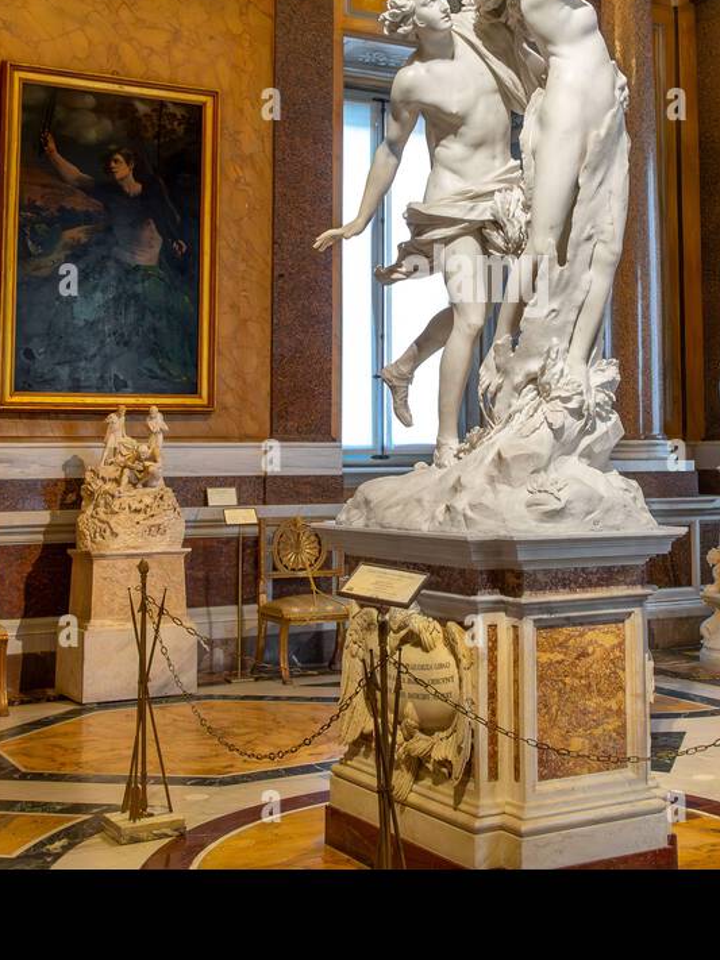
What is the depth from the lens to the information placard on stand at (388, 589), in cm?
396.9
